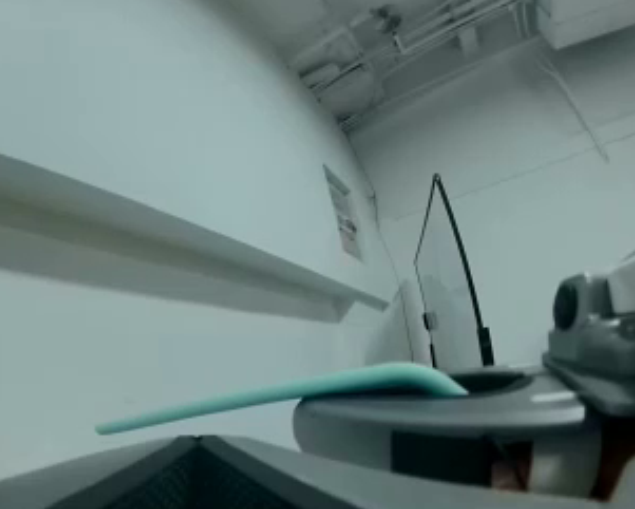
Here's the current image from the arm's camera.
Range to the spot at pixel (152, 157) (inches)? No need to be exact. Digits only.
26
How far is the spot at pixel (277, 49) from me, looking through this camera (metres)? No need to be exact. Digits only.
1.95
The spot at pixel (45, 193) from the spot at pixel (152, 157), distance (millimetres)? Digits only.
268
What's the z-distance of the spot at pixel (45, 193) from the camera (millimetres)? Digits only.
447
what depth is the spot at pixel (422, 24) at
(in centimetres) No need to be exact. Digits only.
203
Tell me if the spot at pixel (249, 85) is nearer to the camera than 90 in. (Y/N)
Y
